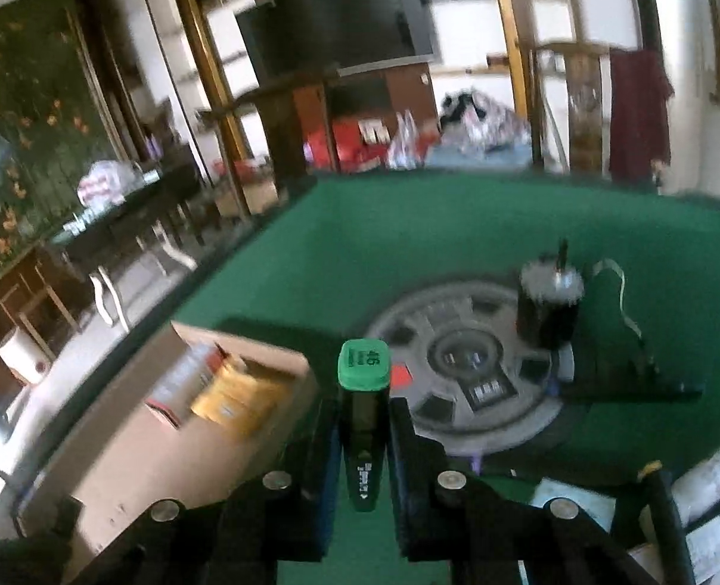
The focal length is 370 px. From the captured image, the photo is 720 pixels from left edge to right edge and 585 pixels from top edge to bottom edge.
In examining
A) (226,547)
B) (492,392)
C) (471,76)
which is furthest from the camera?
(471,76)

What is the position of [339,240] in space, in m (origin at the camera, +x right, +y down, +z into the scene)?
(-0.028, -0.071, 0.508)

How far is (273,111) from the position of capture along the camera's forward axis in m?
0.892

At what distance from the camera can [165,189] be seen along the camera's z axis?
1580 millimetres

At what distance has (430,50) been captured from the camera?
1672mm

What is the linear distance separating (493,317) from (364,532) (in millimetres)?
215

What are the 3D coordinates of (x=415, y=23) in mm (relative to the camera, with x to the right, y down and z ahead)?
(290, -1457, 1585)

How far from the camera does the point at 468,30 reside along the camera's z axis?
1573 mm

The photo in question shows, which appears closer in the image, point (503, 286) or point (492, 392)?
point (492, 392)

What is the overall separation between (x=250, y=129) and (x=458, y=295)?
2.714 metres

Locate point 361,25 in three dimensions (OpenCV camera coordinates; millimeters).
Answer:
(6, -1516, 1692)

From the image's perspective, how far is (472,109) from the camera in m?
1.542

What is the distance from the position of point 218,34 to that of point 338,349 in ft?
9.267

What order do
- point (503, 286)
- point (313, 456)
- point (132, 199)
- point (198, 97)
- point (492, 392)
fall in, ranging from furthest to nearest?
point (198, 97) > point (132, 199) > point (503, 286) > point (492, 392) > point (313, 456)

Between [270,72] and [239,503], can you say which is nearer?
[239,503]

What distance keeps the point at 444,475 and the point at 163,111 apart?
3.605 metres

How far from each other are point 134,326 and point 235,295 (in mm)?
170

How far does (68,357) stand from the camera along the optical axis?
1851 mm

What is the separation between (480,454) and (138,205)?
1.743m

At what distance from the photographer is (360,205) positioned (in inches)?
23.12

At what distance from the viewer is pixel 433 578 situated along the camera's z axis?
0.164m

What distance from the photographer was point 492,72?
1673mm

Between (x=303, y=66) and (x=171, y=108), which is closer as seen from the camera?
(x=303, y=66)
